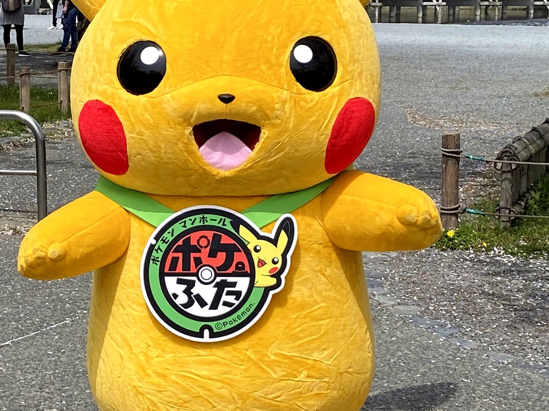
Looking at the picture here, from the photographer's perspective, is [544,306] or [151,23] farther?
[544,306]

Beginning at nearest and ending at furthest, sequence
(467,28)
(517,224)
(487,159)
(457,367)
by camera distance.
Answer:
(457,367) → (517,224) → (487,159) → (467,28)

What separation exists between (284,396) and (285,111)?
3.37 ft

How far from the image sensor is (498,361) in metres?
7.34

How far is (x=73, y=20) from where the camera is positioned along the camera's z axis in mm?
26921

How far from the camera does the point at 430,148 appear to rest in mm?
15500

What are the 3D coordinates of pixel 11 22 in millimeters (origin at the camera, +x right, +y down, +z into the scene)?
(-5494, -3838, 26199)

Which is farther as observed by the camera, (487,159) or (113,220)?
(487,159)

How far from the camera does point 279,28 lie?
4516 mm

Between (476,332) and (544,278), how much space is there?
162 cm

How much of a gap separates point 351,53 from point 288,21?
30 centimetres

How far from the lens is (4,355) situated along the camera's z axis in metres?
7.03

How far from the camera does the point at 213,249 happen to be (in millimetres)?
4588

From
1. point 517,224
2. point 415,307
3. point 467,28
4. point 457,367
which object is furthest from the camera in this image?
point 467,28

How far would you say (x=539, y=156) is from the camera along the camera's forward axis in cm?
1232

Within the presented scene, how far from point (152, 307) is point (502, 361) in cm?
331

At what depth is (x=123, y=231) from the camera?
4729mm

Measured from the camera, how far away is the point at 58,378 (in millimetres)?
6650

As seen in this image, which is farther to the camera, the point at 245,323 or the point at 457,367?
the point at 457,367

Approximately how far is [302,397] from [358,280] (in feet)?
1.92

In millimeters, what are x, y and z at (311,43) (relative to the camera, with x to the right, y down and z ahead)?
(130, -580, 4577)

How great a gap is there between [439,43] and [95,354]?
1204 inches

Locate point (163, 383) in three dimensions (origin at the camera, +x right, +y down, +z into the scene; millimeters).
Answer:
(-405, 650, 4580)
